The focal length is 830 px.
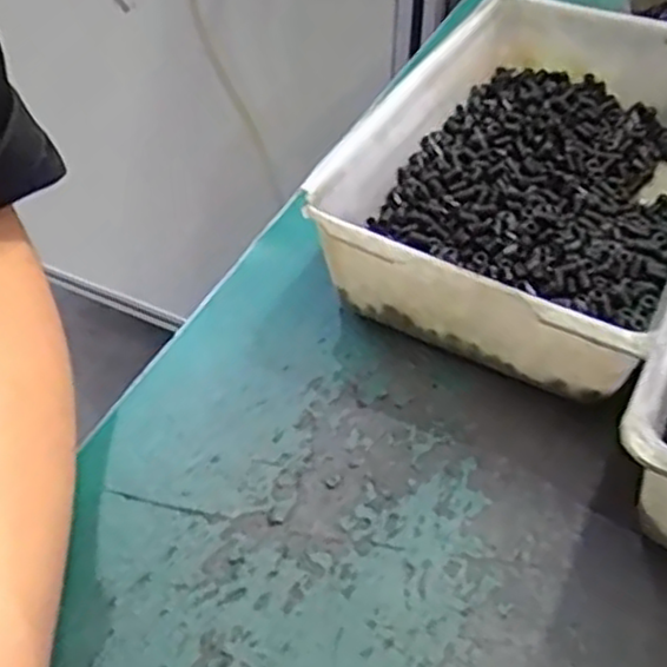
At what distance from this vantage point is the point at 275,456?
11.21 inches

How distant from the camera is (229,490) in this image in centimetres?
27.8

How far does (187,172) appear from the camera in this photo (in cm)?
91.0

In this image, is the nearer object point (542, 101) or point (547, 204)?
point (547, 204)

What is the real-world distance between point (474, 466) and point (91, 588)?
128 millimetres

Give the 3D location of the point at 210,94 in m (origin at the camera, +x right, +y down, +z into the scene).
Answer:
(-0.120, -0.233, 0.814)

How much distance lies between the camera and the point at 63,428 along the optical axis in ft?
0.843

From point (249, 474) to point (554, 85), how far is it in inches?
9.42

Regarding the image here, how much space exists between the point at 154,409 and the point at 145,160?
2.251 ft

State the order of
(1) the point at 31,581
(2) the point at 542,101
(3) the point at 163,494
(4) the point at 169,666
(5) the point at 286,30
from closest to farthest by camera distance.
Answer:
(1) the point at 31,581 < (4) the point at 169,666 < (3) the point at 163,494 < (2) the point at 542,101 < (5) the point at 286,30

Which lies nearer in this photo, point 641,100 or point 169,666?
point 169,666

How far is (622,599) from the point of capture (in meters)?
0.246

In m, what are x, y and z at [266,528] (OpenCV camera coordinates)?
(-0.021, 0.062, 0.267)

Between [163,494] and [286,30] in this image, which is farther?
[286,30]

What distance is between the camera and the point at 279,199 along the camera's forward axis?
2.800 ft

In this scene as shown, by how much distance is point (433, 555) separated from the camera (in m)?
0.257

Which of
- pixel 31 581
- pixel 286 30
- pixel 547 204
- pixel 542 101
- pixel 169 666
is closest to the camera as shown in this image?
pixel 31 581

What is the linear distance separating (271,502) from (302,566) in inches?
1.01

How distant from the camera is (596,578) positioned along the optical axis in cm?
25.2

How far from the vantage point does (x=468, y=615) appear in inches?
9.56

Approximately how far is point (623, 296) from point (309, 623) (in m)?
0.163

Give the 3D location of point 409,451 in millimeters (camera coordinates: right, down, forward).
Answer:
(26, 41, 285)
